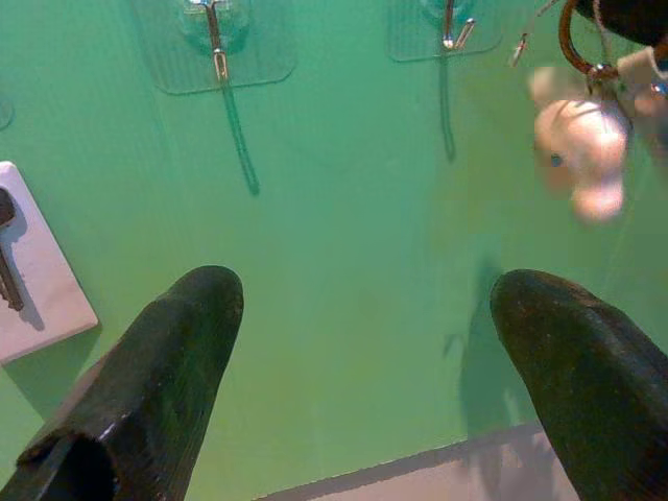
The photo places the point at <572, 425> at a depth of 7 centimeters.
The range from the camera to the point at <650, 281> is 29 centimeters.
The point at <278, 381> lies at roughly 26 centimeters from the camera.
The point at <38, 385> has a depth from the camera of 22 centimeters.
The estimated depth of the point at <390, 233> from the camera is 22 centimeters.
From where the picture was taken, the point at <99, 195> is about 18 centimeters away.
The camera's distance to the point at <254, 248> comes out to 21 centimeters.
